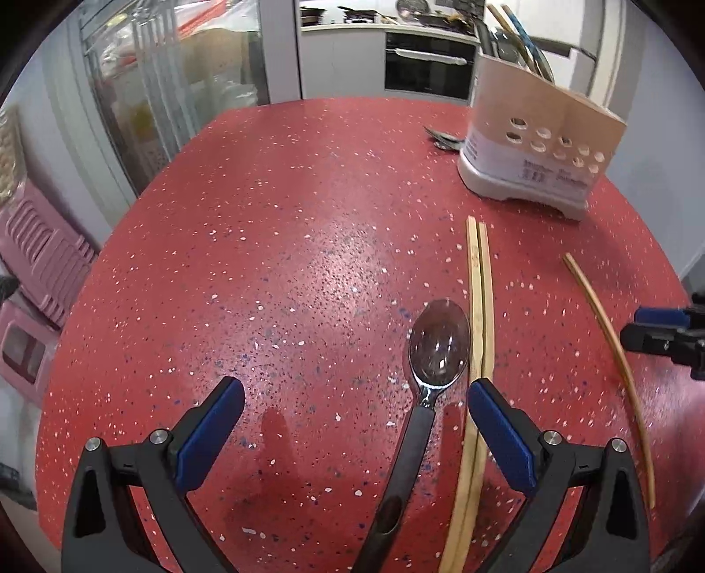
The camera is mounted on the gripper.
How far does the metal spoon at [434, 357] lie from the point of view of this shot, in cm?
13.0 centimetres

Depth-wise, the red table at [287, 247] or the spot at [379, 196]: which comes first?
the red table at [287, 247]

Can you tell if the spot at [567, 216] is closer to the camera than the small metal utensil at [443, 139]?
yes

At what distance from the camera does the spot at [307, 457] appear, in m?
0.113 metres

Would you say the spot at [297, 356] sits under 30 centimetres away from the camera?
yes

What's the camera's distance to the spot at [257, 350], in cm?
14.4 centimetres

